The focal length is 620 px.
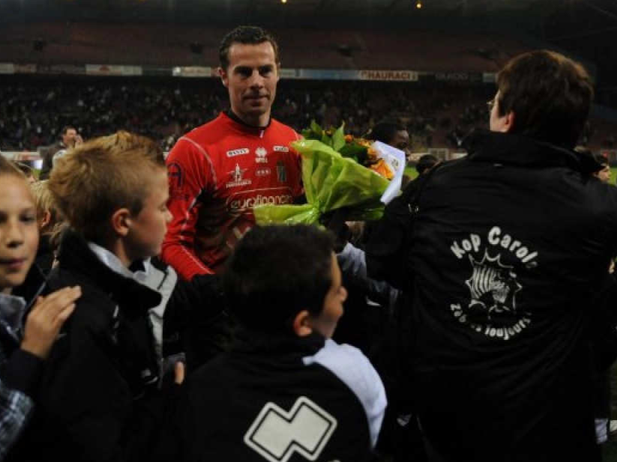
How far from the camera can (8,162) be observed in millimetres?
1735

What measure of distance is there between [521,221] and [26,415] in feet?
4.77

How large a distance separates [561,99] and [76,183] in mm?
1481

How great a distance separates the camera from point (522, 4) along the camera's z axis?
35054 millimetres

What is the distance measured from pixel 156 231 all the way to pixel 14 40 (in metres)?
36.6

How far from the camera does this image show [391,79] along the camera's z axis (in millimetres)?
35347

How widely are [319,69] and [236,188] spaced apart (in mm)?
32918

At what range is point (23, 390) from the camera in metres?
1.48

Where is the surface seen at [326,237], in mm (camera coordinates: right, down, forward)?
(49, 19, 1744)

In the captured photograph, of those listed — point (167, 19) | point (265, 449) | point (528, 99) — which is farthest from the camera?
point (167, 19)

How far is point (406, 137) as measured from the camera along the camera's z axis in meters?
5.44

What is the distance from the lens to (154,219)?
6.20 ft

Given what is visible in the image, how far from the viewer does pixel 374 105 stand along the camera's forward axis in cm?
3692

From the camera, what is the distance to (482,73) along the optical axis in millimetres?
35748

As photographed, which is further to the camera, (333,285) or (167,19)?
(167,19)

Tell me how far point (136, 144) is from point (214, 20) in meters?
37.0

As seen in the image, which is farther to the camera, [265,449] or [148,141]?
[148,141]

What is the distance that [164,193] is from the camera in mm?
1941

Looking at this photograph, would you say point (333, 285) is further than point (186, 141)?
No

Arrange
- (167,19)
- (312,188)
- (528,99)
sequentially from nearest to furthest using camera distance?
(528,99), (312,188), (167,19)

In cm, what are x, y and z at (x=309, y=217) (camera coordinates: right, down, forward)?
(0, -5, 239)

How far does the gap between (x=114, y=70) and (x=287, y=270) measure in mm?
33318

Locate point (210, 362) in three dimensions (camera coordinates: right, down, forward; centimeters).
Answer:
(-26, 34, 162)
